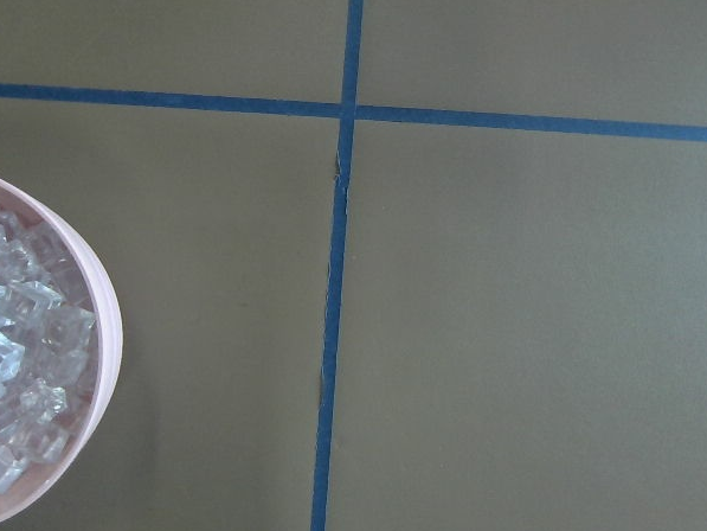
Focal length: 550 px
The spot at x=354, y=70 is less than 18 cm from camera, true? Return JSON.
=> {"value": false}
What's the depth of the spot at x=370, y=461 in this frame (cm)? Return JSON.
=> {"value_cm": 38.4}
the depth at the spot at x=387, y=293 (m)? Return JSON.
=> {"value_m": 0.384}
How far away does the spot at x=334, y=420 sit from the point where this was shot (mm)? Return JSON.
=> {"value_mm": 384}
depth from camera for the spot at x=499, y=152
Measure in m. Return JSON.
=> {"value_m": 0.384}
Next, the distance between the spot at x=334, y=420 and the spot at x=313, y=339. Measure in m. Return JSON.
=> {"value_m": 0.059}
